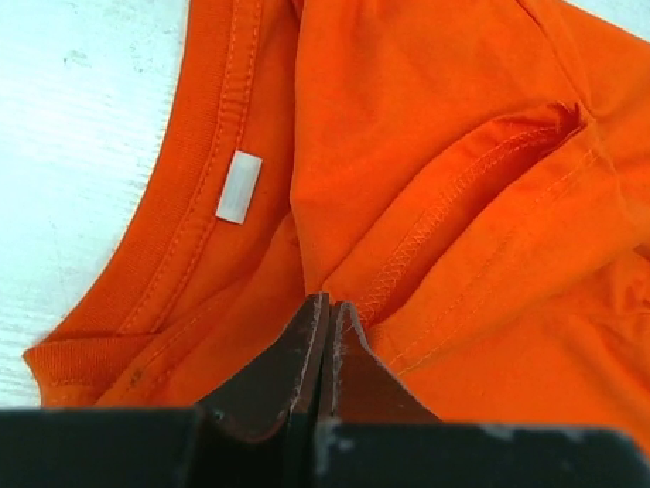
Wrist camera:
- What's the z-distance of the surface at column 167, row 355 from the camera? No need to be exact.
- 0.19 meters
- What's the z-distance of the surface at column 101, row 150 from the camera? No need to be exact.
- 0.20 meters
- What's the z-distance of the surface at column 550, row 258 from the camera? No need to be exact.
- 0.21 meters
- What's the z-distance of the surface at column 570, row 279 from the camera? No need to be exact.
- 0.22 meters
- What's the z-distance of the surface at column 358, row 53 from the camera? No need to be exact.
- 0.20 meters
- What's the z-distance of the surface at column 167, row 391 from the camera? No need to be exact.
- 0.19 meters
